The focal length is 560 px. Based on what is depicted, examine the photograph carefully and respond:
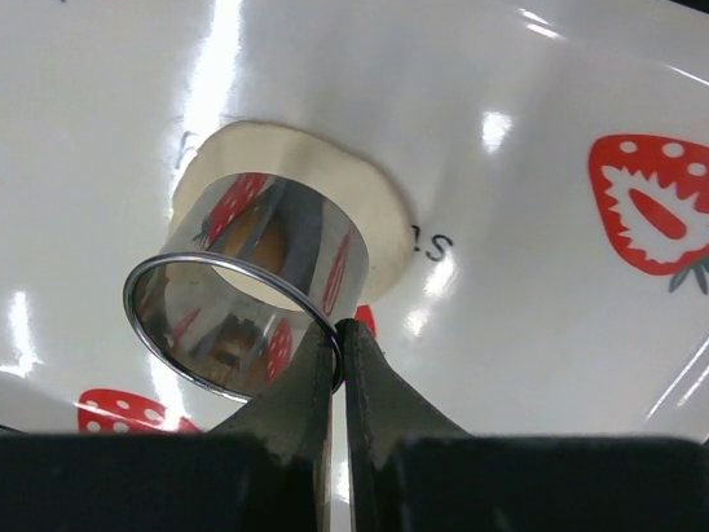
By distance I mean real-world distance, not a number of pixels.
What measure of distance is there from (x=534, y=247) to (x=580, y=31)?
73mm

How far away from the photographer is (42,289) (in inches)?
9.56

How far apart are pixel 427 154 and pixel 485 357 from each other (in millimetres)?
87

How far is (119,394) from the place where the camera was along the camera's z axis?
0.862ft

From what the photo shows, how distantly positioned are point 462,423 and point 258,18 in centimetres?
18.0

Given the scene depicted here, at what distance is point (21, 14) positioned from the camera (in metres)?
0.19

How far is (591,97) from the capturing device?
179 mm

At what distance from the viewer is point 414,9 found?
0.575 feet

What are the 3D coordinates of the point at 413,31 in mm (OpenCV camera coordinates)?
(19, -75, 178)

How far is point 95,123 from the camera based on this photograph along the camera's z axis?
20.7cm

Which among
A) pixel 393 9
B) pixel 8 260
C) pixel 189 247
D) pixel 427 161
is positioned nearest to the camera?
pixel 189 247

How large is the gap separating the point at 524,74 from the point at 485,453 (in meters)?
0.17

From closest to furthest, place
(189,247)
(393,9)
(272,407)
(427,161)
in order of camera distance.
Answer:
(272,407)
(189,247)
(393,9)
(427,161)

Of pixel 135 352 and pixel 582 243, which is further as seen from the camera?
pixel 135 352

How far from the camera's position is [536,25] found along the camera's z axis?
172 mm

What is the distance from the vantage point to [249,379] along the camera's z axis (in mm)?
161

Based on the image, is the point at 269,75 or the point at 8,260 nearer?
the point at 269,75

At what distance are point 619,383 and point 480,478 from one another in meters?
0.22

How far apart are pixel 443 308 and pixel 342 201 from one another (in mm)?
59

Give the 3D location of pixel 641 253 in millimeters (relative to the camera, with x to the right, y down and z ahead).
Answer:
(102, -5, 199)

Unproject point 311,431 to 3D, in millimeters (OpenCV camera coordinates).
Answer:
(-6, 23, 78)

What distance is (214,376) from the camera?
15.7cm

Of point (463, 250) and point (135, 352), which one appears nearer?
point (463, 250)
